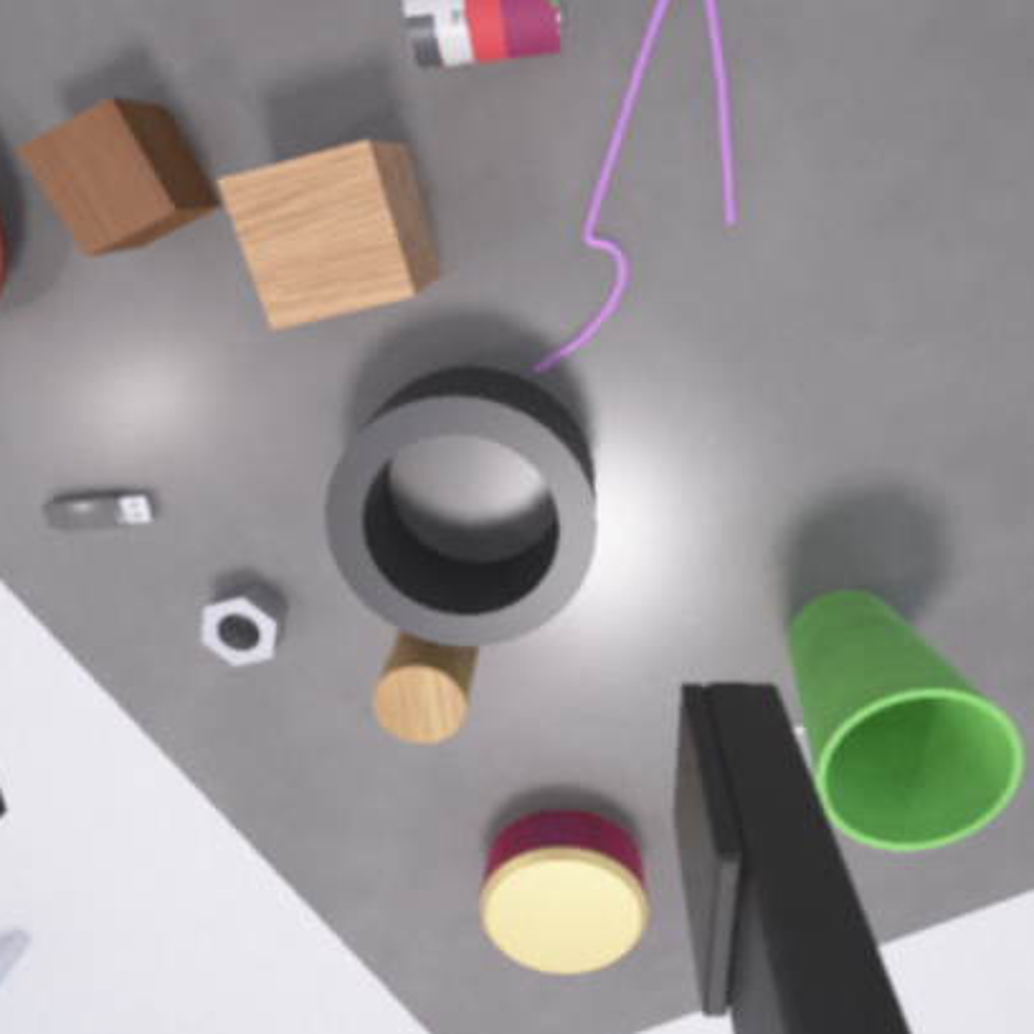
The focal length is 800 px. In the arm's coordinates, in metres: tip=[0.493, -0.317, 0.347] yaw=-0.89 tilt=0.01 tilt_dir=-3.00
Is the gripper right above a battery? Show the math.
Battery: pixel (482, 16)
Where the gripper would land: (510, 334)
Offset right in the image ≈ -0.004 m
Offset up in the image ≈ 0.108 m
Image right, in the arm's axes = (cos(yaw), sin(yaw)) = (cos(-0.89), sin(-0.89)) = (0.629, -0.777)
Image up, in the arm's axes = (-sin(yaw), cos(yaw)) = (0.777, 0.629)
Move = offset right × image right + offset up × image up = -0.004 × (0.629, -0.777) + 0.108 × (0.777, 0.629) = (0.081, 0.071) m
New position = tip + move = (0.493, -0.317) + (0.081, 0.071) = (0.574, -0.246) m
Length of the move = √(0.081² + 0.071²) = 0.108 m
Lined up (within 0.02 m)? 0.108 ≥ 0.02, so no
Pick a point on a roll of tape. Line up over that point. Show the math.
Roll of tape: pixel (432, 576)
Where the gripper would land: (510, 334)
Offset right in the image ≈ -0.034 m
Offset up in the image ≈ -0.099 m
Image right, in the arm's axes = (cos(yaw), sin(yaw)) = (cos(-0.89), sin(-0.89)) = (0.629, -0.777)
Image up, in the arm's axes = (-sin(yaw), cos(yaw)) = (0.777, 0.629)
Move = offset right × image right + offset up × image up = -0.034 × (0.629, -0.777) + (-0.099) × (0.777, 0.629) = (-0.098, -0.036) m
New position = tip + move = (0.493, -0.317) + (-0.098, -0.036) = (0.395, -0.353) m
Length of the move = √((-0.098)² + (-0.036)²) = 0.104 m
Lined up before the move (within 0.02 m)? 0.104 ≥ 0.02, so no
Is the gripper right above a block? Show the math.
Block: pixel (333, 231)
Where the gripper would land: (510, 334)
Offset right in the image ≈ -0.051 m
Offset up in the image ≈ 0.043 m
Image right, in the arm's axes = (cos(yaw), sin(yaw)) = (cos(-0.89), sin(-0.89)) = (0.629, -0.777)
Image up, in the arm's axes = (-sin(yaw), cos(yaw)) = (0.777, 0.629)
Move = offset right × image right + offset up × image up = -0.051 × (0.629, -0.777) + 0.043 × (0.777, 0.629) = (0.001, 0.067) m
New position = tip + move = (0.493, -0.317) + (0.001, 0.067) = (0.494, -0.250) m
Length of the move = √(0.001² + 0.067²) = 0.067 m
Lined up (within 0.02 m)? 0.067 ≥ 0.02, so no
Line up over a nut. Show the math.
Nut: pixel (239, 637)
Where the gripper would land: (510, 334)
Offset right in the image ≈ -0.130 m
Offset up in the image ≈ -0.140 m
Image right, in the arm's axes = (cos(yaw), sin(yaw)) = (cos(-0.89), sin(-0.89)) = (0.629, -0.777)
Image up, in the arm's axes = (-sin(yaw), cos(yaw)) = (0.777, 0.629)
Move = offset right × image right + offset up × image up = -0.130 × (0.629, -0.777) + (-0.140) × (0.777, 0.629) = (-0.191, 0.013) m
New position = tip + move = (0.493, -0.317) + (-0.191, 0.013) = (0.302, -0.304) m
Length of the move = √((-0.191)² + 0.013²) = 0.191 m
Lined up before the move (within 0.02 m)? 0.191 ≥ 0.02, so no
